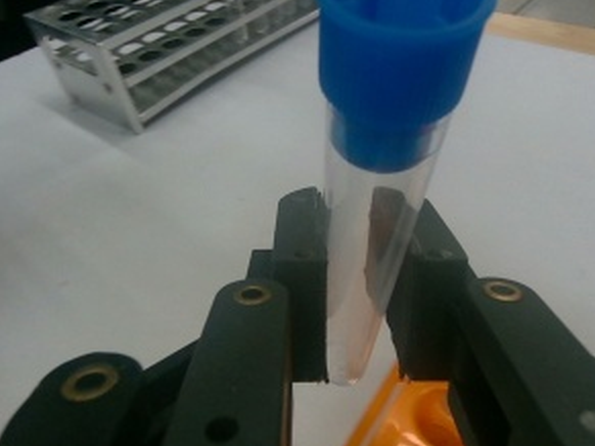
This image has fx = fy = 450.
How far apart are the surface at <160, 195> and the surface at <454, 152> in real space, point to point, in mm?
197mm

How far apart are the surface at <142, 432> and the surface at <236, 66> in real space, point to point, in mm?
392mm

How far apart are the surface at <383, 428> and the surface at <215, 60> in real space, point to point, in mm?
336mm

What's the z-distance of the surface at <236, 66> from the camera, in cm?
41.1cm

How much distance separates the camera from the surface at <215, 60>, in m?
0.383m

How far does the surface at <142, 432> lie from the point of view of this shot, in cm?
6.1cm

